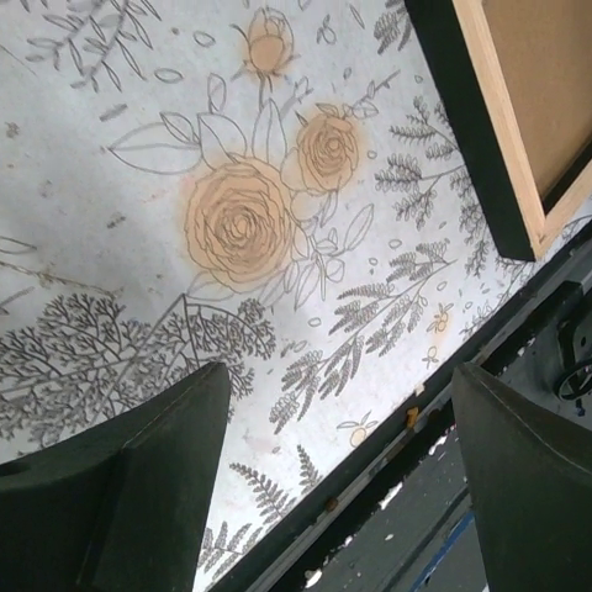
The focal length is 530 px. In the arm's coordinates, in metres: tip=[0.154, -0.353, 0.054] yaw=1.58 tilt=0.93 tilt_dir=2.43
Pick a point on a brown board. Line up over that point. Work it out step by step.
Brown board: at (556, 70)
Where the gripper would land: (259, 335)
Offset right in the image: about 0.154 m
Offset up in the image: about 0.102 m
Image right, in the arm's axes = (cos(yaw), sin(yaw)) = (cos(1.58), sin(1.58)) = (-0.009, 1.000)
Image up, in the arm's axes = (-sin(yaw), cos(yaw)) = (-1.000, -0.009)
Move = offset right * image right + offset up * image up = 0.154 * (-0.009, 1.000) + 0.102 * (-1.000, -0.009) = (-0.103, 0.153) m
Goal = tip + move = (0.154, -0.353) + (-0.103, 0.153) = (0.051, -0.200) m
Length of the move = sqrt((-0.103)^2 + 0.153^2) = 0.184 m
Lined up to begin with (within 0.02 m)? 0.184 >= 0.02, so no
